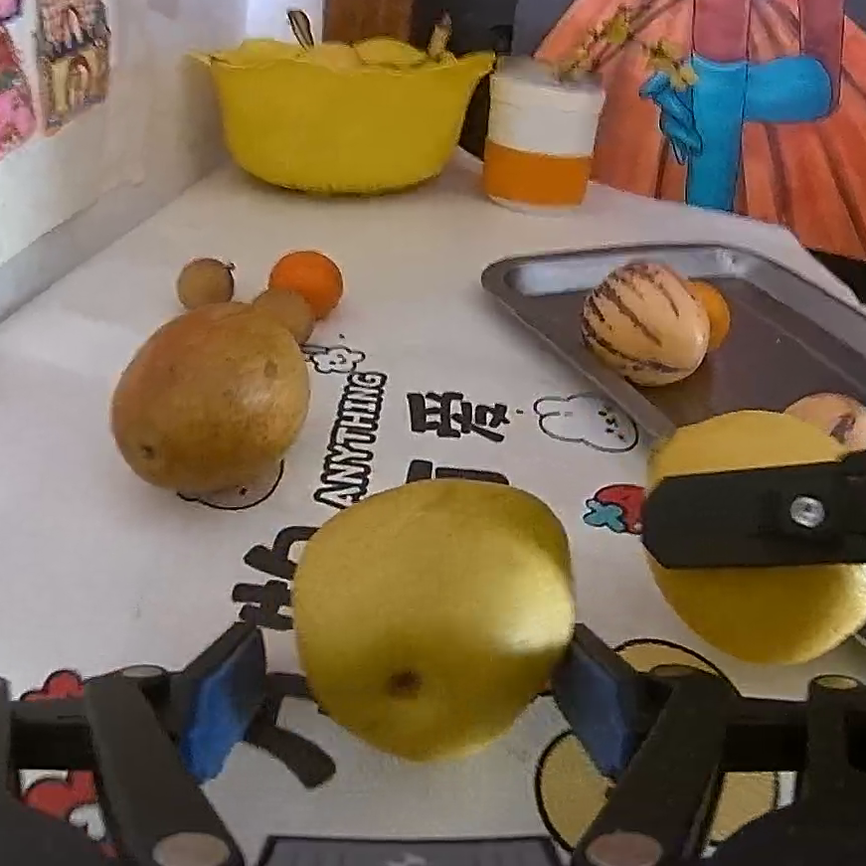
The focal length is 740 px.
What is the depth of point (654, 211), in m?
0.545
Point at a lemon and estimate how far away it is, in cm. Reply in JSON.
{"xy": [763, 615], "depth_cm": 13.7}
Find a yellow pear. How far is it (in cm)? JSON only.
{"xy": [432, 603], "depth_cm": 11.9}
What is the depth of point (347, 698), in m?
0.120
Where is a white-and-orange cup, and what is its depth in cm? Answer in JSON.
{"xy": [542, 117], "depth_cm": 45.4}
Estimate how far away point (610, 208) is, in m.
0.534
